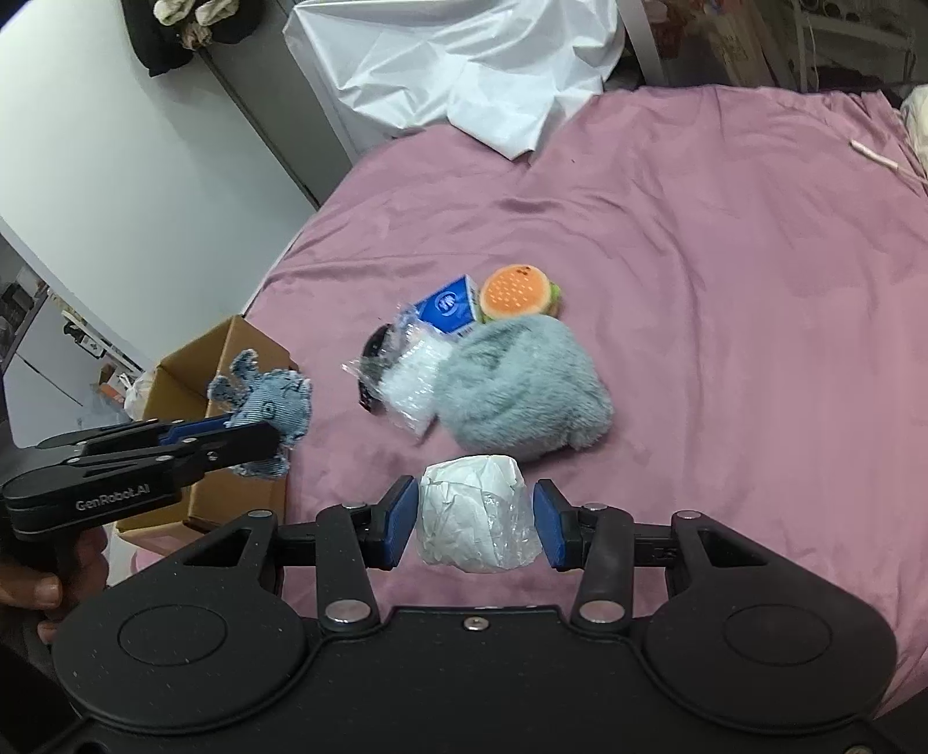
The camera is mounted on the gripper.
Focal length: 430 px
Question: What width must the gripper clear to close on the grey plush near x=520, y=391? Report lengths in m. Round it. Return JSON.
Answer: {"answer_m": 0.09}

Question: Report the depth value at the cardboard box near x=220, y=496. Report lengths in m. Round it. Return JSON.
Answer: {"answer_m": 0.28}

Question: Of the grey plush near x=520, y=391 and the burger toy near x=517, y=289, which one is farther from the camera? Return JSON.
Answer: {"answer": "burger toy"}

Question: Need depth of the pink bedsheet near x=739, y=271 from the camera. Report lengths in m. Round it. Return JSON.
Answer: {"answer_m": 0.27}

